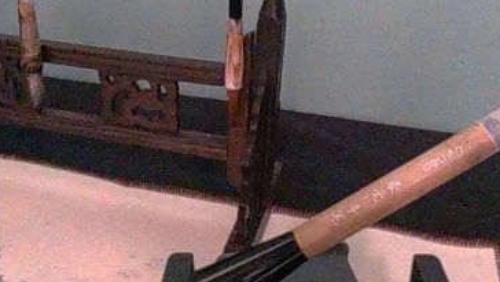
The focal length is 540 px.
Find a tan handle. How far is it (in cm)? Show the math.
Position in the image: (460, 153)
Opposite edges: (300, 245), (489, 136)
Apparent size = √((489 - 300)² + (245 - 136)²) = 218 px
Physical size ≈ 8.1 cm
Distance from the camera = focal length × physical size / apparent size = 540 × 8.1 / 218 = 20.1 cm
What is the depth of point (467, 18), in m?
0.436
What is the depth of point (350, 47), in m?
0.467
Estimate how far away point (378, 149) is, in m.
0.438
